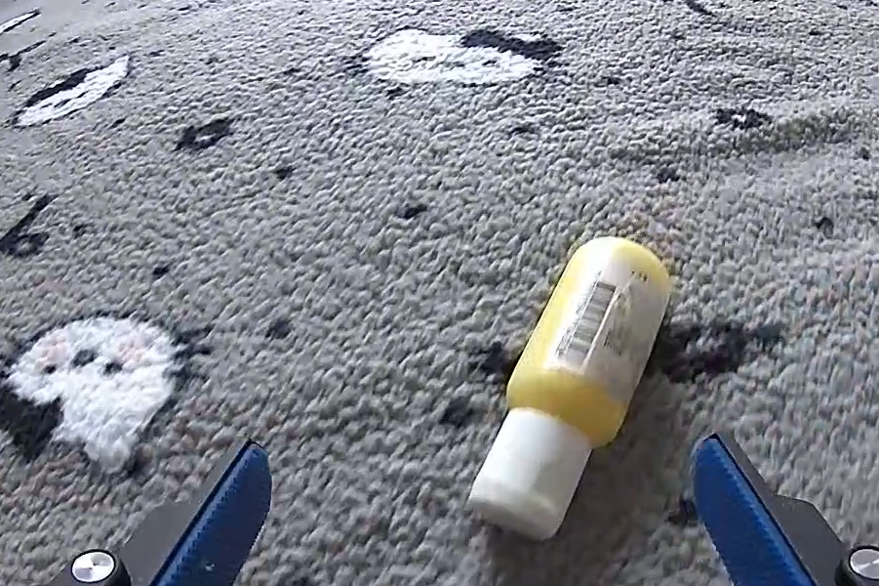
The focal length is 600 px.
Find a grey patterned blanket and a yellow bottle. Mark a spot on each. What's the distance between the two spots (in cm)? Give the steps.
Grey patterned blanket: pixel (290, 198), depth ≈ 22.6 cm
Yellow bottle: pixel (583, 364), depth ≈ 14.3 cm
Gap across the image ≈ 11.3 cm
Depth gap = 22.6 - 14.3 = 8.3 cm
Distance = sqrt(gap across the image^2 + depth gap^2) = sqrt(11.3^2 + 8.3^2) = 14.0 cm
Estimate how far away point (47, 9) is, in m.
0.468
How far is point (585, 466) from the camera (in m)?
0.151
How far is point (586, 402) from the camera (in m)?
0.140
